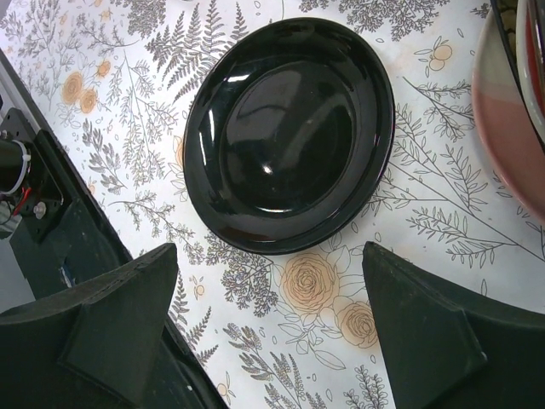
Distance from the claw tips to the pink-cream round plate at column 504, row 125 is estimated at 5.4 in.
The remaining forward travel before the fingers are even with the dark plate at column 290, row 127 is 3.7 in.
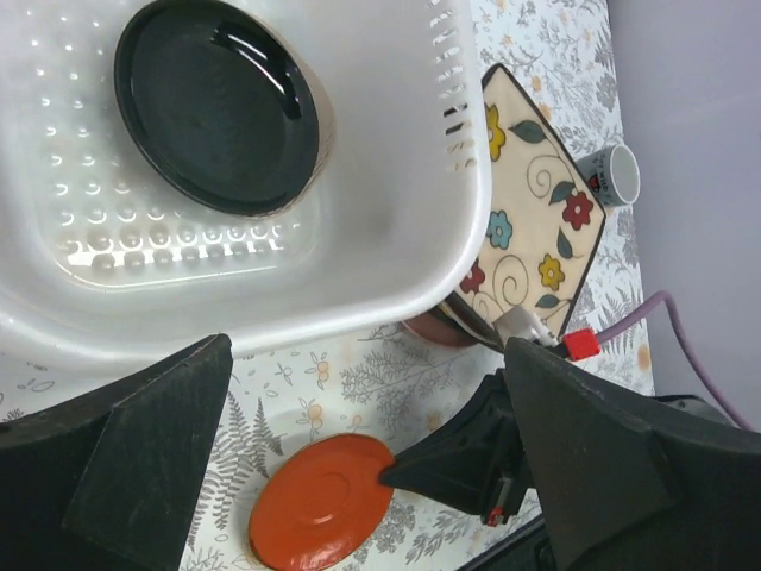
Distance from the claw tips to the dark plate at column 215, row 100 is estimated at 9.9 in.
